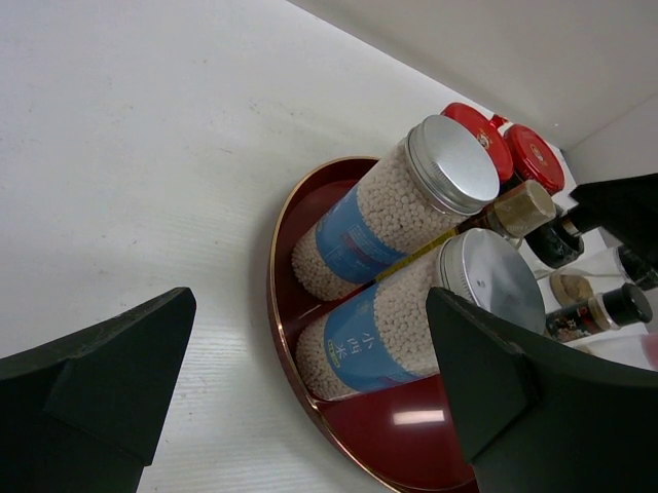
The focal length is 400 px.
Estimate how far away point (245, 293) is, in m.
0.282
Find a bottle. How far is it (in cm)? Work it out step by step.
Position in the image: (611, 310)
Opposite edges: (592, 296), (601, 331)
Apparent size = sqrt((601 - 592)^2 + (331 - 296)^2) = 36 px
Actual size ≈ 3.8 cm
Depth = focal length * actual size / apparent size = 400 * 3.8 / 36 = 42.2 cm
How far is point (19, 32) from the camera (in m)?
0.279
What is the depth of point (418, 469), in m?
0.289
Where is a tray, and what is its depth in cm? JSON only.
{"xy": [396, 431], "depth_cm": 29.4}
